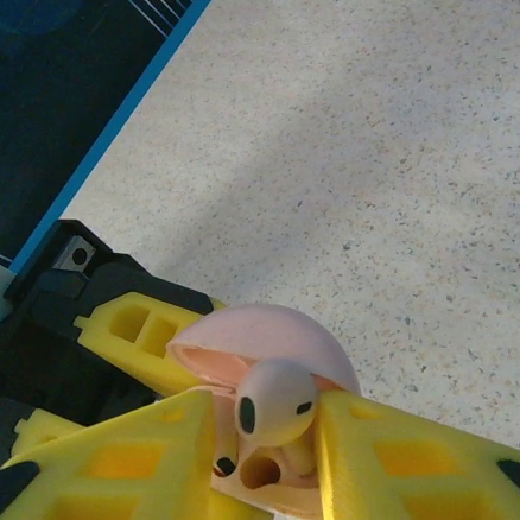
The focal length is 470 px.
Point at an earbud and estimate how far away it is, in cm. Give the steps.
Position in the image: (277, 394)
Endpoints: (235, 414), (313, 417)
Size in pixels = √((313 − 235)² + (417 − 414)²) = 78 px
True size ≈ 1.4 cm
Depth = focal length × true size ÷ size in pixels = 470 × 1.4 ÷ 78 = 8.4 cm
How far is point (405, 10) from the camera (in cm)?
40.2
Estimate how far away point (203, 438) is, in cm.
8.0
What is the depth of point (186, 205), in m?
0.467
